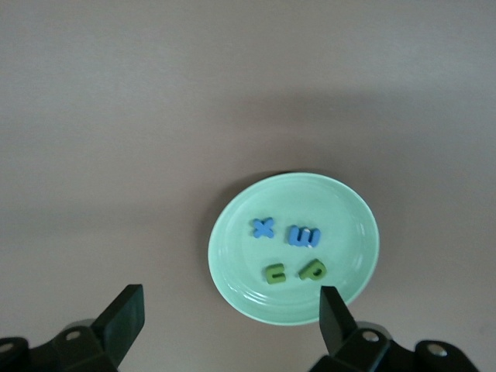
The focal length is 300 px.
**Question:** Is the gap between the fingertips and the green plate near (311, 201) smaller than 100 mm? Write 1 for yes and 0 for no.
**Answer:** 0

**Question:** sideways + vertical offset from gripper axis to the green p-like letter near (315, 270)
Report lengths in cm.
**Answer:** right 9.4 cm, down 6.2 cm

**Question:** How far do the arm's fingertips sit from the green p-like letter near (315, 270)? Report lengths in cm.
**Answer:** approximately 24.4 cm

